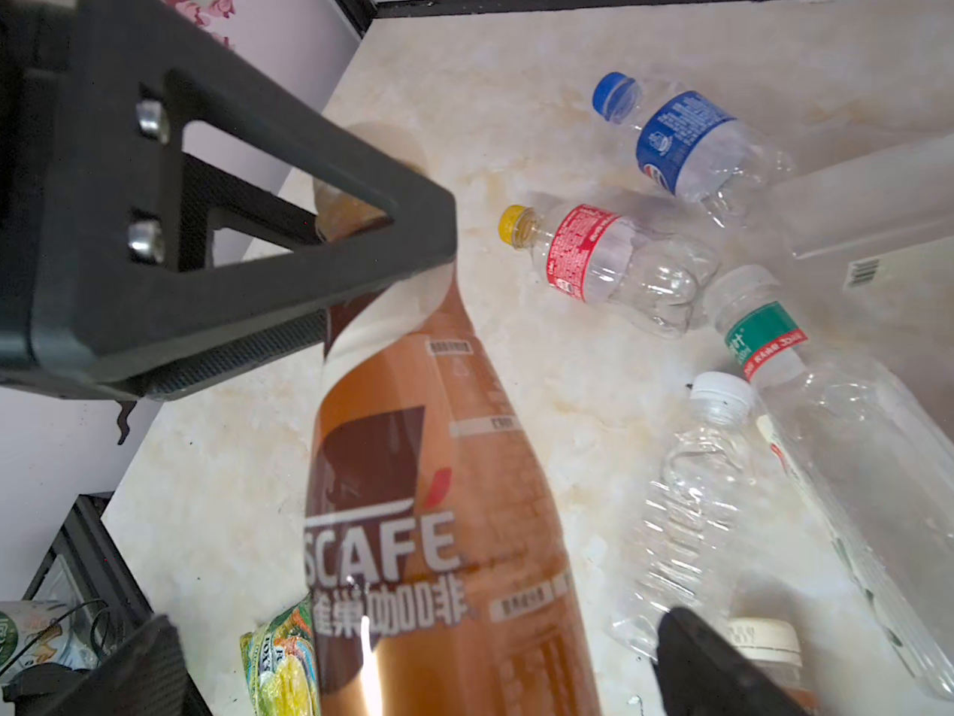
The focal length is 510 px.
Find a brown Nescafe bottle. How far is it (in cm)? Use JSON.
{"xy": [455, 672], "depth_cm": 8.1}
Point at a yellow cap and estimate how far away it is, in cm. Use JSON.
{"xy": [516, 211], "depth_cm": 39.8}
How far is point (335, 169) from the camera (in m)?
0.106
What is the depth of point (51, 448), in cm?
63.4
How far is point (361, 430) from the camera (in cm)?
10.0
